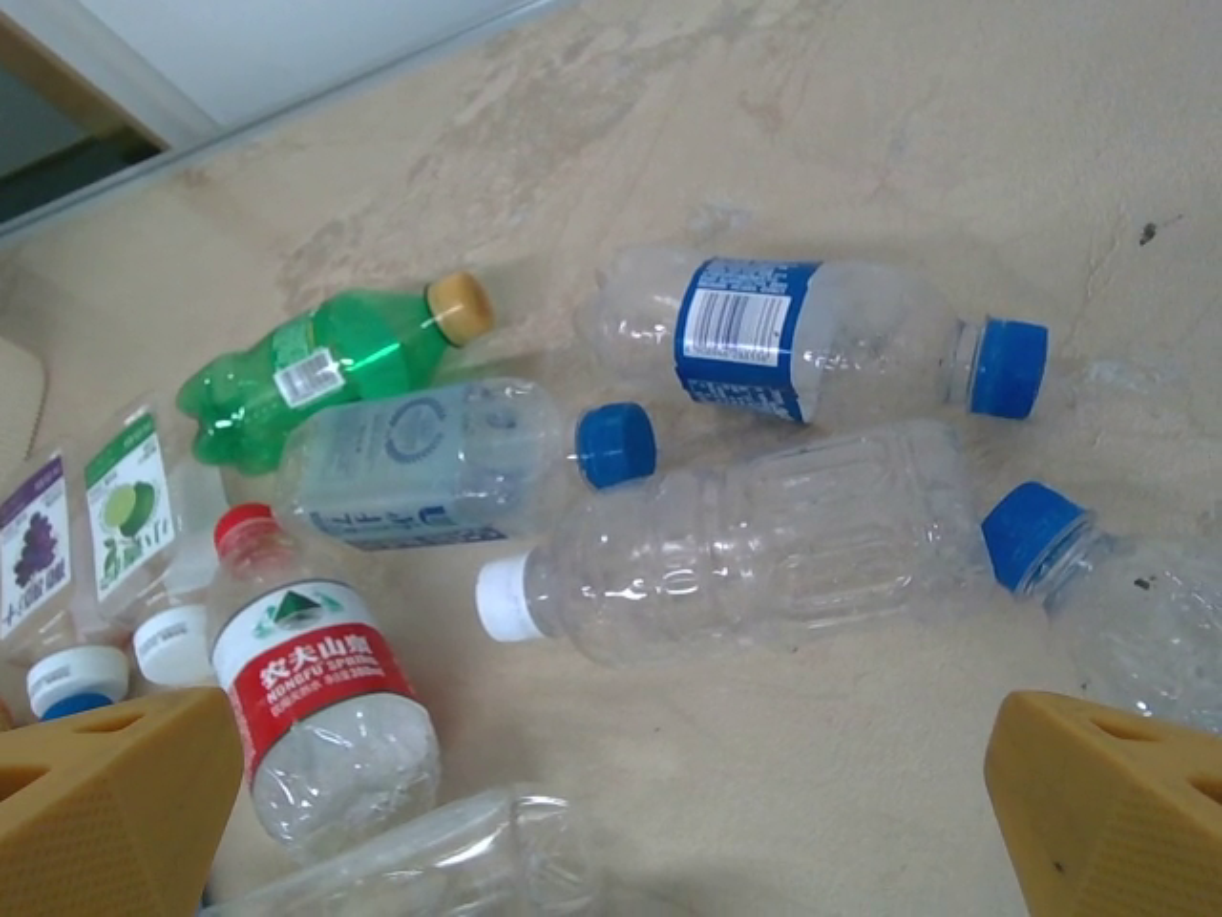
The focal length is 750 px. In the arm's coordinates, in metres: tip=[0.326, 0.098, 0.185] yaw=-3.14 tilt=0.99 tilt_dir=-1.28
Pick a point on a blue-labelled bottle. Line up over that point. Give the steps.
Blue-labelled bottle: pixel (821, 344)
Going straight down, the gripper lands at: (838, 785)
Error right in the picture ≈ 0.020 m (as if seen from straight overhead; perspective puts the point's pixel left of the landing spot)
Error up in the picture ≈ 0.126 m
Picture right, in the arm's axes = (cos(yaw), sin(yaw)) = (cos(-3.14), sin(-3.14)) = (-1.000, -0.002)
Picture up, in the arm's axes = (-sin(yaw), cos(yaw)) = (0.002, -1.000)
Move = error right × picture right + error up × picture up = 0.020 × (-1.000, -0.002) + 0.126 × (0.002, -1.000) = (-0.020, -0.126) m
New position = tip + move = (0.326, 0.098) + (-0.020, -0.126) = (0.306, -0.028) m
Length of the move = √((-0.020)² + (-0.126)²) = 0.128 m
Lined up before moving (within 0.02 m)? 0.128 ≥ 0.02, so no
